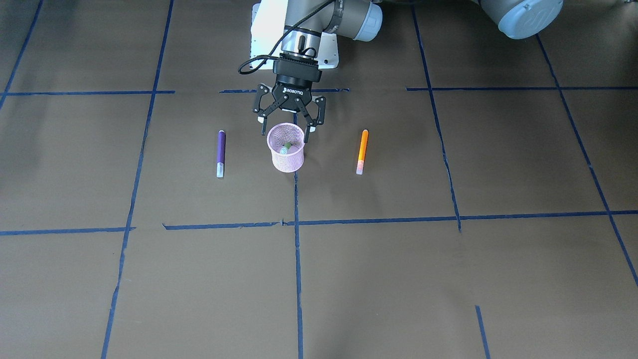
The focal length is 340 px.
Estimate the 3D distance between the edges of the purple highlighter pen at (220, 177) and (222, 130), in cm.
13.3
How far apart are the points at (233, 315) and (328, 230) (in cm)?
28.3
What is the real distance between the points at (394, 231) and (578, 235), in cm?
45.8
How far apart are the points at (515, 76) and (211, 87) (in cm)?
91.9
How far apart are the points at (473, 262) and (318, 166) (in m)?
0.44
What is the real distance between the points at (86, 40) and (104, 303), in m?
0.78
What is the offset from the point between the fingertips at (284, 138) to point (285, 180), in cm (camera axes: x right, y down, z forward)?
-1.1, 9.0, 13.7
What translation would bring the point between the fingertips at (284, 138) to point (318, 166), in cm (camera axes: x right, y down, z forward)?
7.4, 5.5, 15.0
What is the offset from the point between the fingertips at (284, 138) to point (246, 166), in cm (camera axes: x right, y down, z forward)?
-11.2, 5.5, 14.4
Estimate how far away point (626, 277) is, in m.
0.81
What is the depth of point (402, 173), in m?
0.91
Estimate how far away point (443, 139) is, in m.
0.96
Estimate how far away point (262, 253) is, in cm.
80.4
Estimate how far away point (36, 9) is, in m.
1.07
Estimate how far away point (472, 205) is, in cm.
87.6
